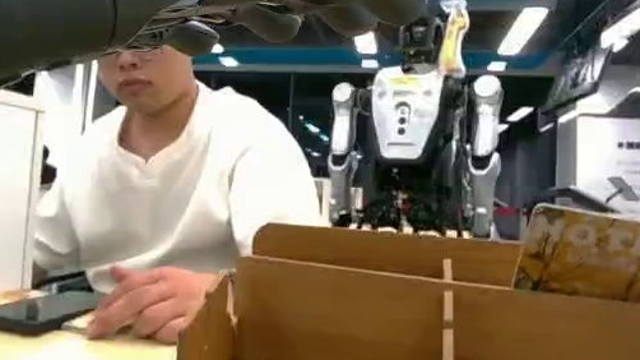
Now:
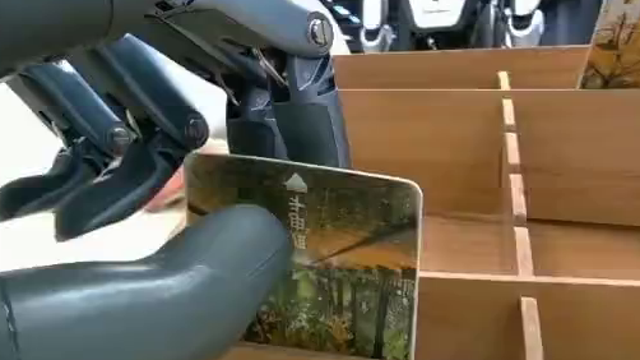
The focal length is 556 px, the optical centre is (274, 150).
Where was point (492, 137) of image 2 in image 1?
[433, 325]
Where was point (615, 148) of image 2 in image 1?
[543, 349]
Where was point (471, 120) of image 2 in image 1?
[415, 306]
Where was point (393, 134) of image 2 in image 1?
[343, 311]
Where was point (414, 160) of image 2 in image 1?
[362, 338]
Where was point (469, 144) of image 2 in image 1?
[413, 329]
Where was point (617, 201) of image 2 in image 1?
out of view
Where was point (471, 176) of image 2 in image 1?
out of view
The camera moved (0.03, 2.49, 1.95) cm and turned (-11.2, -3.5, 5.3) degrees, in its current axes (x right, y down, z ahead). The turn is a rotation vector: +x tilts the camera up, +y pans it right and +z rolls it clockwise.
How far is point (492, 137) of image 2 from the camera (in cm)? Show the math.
Match in image 1: (433, 325)
Lens distortion: small
Corrected for the turn = (433, 325) rotated by (11.2, 3.5, -5.3) degrees = (474, 197)
Parallax in y = 197 - 137 = 60 px
Pixels from centre = 197 - 150 = 47 px
Depth = (focal length * move down - pixels from centre * move ahead) / parallax = (556 * 2.49 - 47 * 1.95) / 60 = (1384.44 - 91.65) / 60 = 1292.79 / 60 = 21.5 cm
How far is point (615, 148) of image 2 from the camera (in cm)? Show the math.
Match in image 1: (543, 349)
Lens distortion: small
Corrected for the turn = (543, 349) rotated by (11.2, 3.5, -5.3) degrees = (585, 211)
Parallax in y = 211 - 148 = 63 px
Pixels from centre = 211 - 150 = 61 px
Depth = (focal length * move down - pixels from centre * move ahead) / parallax = (556 * 2.49 - 61 * 1.95) / 63 = (1384.44 - 118.95) / 63 = 1265.49 / 63 = 20.1 cm
